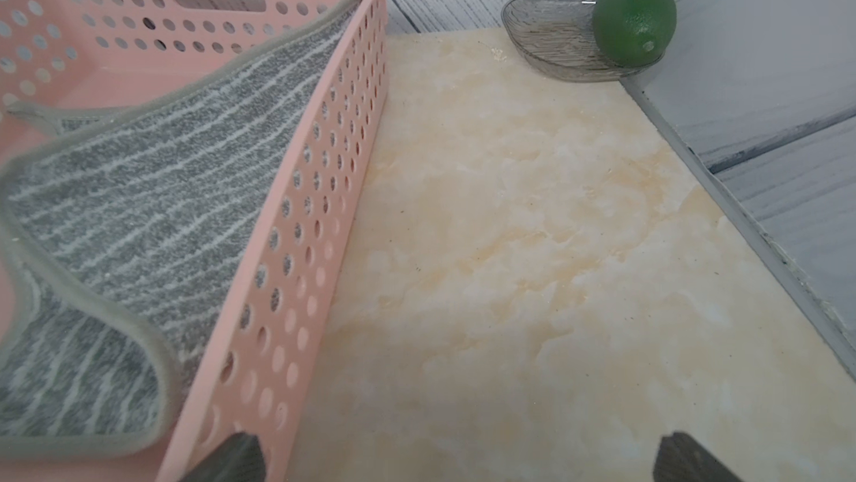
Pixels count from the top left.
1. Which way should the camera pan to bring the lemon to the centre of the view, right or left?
Right
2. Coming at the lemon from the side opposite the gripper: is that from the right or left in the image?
Right
